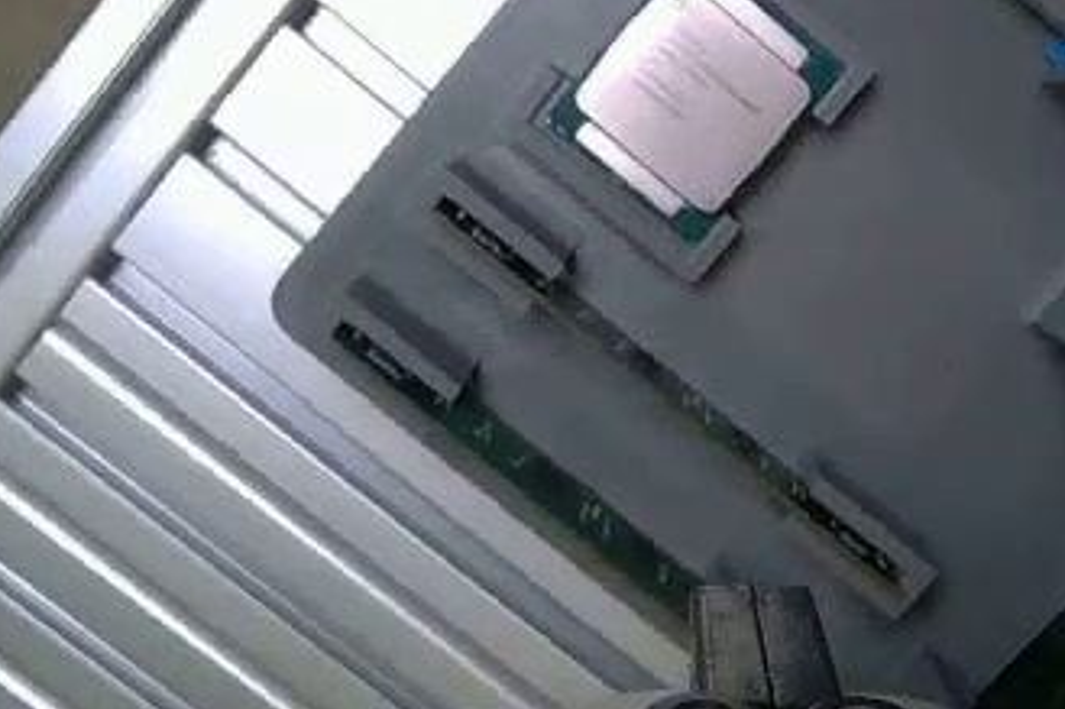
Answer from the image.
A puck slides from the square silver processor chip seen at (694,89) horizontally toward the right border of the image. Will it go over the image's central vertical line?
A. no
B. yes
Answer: A
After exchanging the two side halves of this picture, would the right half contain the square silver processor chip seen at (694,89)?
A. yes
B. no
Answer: B
